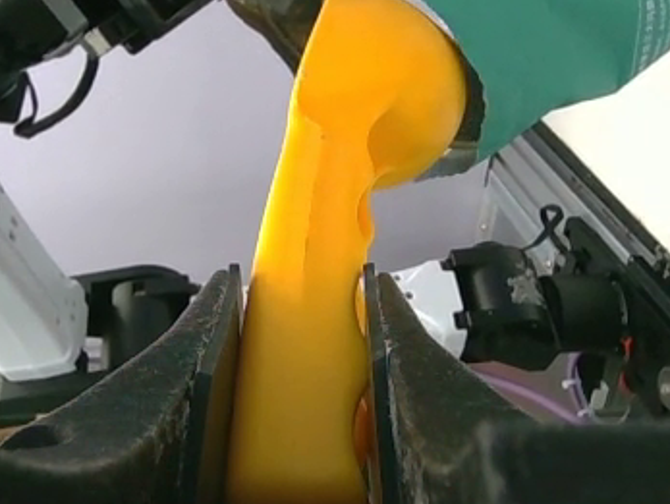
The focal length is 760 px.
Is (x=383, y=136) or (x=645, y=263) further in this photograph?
(x=645, y=263)

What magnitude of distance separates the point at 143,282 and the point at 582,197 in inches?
14.89

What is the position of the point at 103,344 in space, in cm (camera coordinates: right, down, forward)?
(-16.3, 6.4, 54.3)

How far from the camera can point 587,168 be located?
666mm

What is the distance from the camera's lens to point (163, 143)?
0.776m

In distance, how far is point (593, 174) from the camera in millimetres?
655

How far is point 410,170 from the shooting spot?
0.198 meters

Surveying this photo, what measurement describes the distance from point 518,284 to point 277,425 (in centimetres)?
47.0

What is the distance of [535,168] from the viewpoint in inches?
29.73

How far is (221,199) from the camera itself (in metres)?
0.823

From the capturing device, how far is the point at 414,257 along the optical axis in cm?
92.5

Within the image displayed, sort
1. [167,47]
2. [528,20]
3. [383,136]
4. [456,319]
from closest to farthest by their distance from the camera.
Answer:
[383,136] < [528,20] < [456,319] < [167,47]

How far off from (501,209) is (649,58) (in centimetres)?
56.3

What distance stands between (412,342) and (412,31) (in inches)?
4.85

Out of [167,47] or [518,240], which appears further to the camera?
[518,240]

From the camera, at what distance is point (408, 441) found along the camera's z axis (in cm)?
7.1

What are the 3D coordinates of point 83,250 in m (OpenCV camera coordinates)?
(-0.273, -0.003, 0.828)

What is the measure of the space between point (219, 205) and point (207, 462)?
0.745 m

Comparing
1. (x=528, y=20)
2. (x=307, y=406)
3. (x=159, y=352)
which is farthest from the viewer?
(x=528, y=20)

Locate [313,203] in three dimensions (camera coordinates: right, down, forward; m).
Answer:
(-0.004, -0.010, 0.154)

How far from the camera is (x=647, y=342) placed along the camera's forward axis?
57.3cm

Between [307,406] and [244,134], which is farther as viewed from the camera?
[244,134]

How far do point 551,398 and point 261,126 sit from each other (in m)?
0.395
